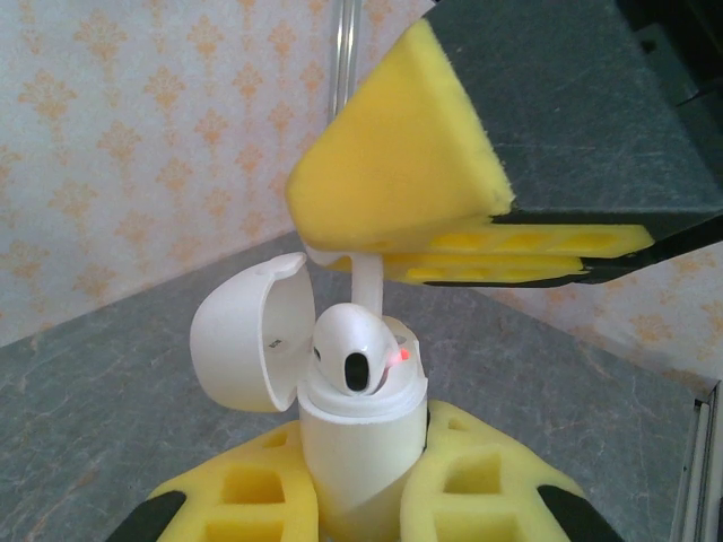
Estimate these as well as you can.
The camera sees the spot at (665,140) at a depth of 6.6 centimeters.
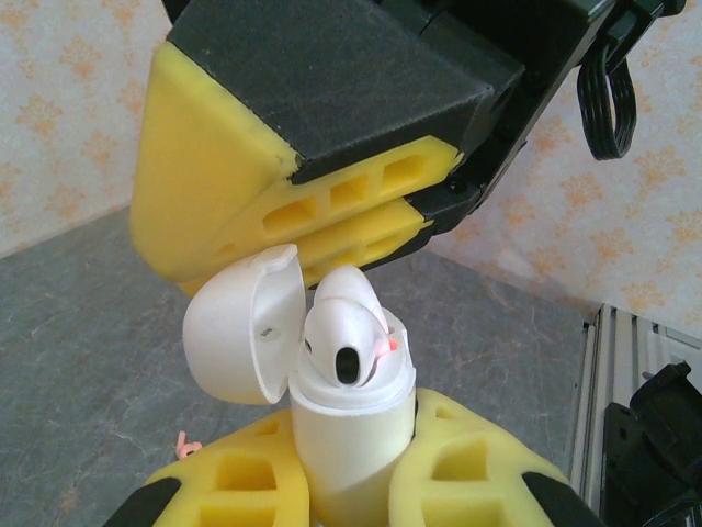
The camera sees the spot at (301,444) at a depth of 6.5 centimeters.
